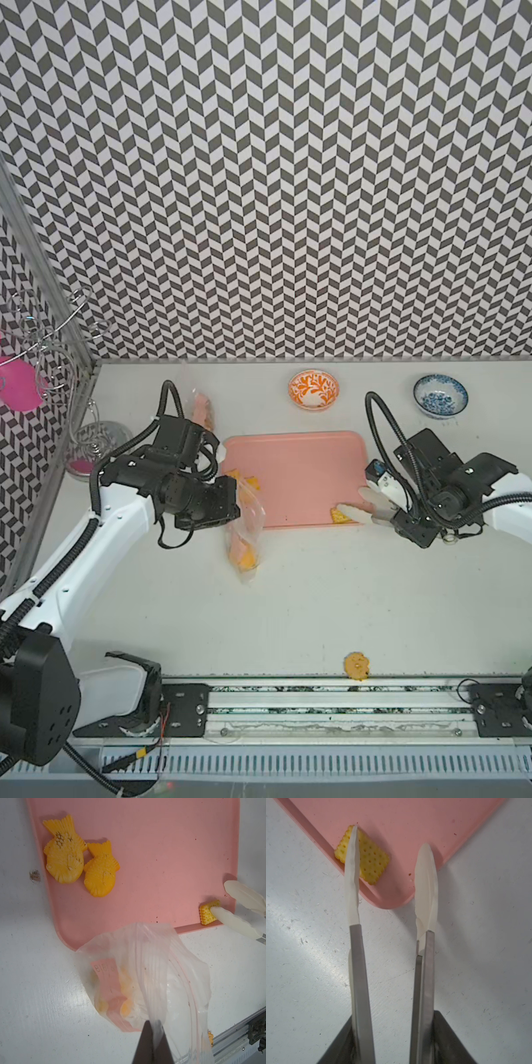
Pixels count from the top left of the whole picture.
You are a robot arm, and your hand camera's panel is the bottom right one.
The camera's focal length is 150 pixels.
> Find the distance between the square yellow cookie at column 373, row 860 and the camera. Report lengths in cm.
14.7 cm
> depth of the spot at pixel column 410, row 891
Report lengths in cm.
16.7 cm
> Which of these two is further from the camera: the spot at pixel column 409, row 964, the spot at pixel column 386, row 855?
The spot at pixel column 409, row 964
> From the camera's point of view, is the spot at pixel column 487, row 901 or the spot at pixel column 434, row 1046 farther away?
The spot at pixel column 487, row 901
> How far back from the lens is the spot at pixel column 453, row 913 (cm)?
18.6 cm
